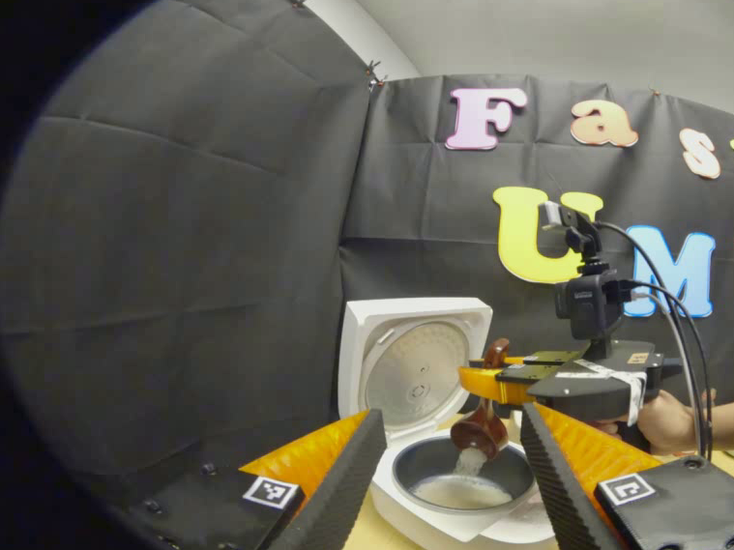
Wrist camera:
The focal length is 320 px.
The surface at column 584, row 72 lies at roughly 156.3 centimetres from the camera.
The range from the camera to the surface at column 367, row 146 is 111.6 centimetres.
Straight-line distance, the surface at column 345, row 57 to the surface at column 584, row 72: 217.0 centimetres.
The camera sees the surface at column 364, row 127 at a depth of 114.2 centimetres.
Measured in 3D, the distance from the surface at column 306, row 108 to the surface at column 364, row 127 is 33.6 centimetres.
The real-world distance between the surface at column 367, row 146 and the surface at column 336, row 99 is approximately 25.6 centimetres.
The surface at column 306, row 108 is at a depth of 87.7 centimetres.
